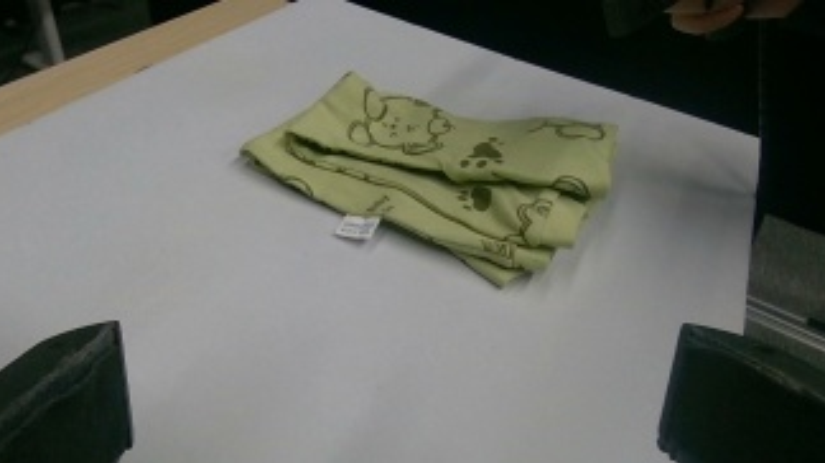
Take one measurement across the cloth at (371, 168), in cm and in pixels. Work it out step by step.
Real size ≈ 23.8 cm
Opposite edges: (246, 144), (588, 211)
Apparent size = sqrt((588 - 246)^2 + (211 - 144)^2) = 349 px
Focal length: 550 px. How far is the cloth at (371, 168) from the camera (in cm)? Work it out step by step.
Distance = focal length * real size / apparent size = 550 * 23.8 / 349 = 37.5 cm
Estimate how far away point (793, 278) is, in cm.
140.2
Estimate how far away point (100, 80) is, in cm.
50.5
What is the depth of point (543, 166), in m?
0.369
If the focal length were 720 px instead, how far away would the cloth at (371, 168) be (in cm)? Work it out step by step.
Distance = focal length * real size / apparent size = 720 * 23.8 / 349 = 49.1 cm
